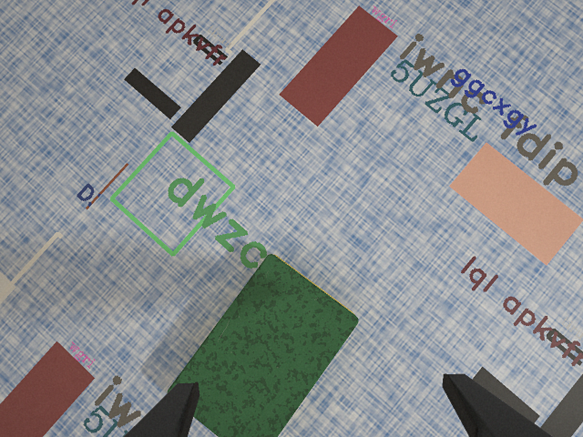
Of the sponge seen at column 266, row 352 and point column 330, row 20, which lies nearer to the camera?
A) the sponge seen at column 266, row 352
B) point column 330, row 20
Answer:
A) the sponge seen at column 266, row 352
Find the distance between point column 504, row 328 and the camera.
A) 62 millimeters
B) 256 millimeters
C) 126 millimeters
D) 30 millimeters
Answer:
B) 256 millimeters
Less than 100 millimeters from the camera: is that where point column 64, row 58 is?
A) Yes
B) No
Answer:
B) No
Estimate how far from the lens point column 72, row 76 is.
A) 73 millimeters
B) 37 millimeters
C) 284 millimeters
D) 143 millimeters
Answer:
C) 284 millimeters
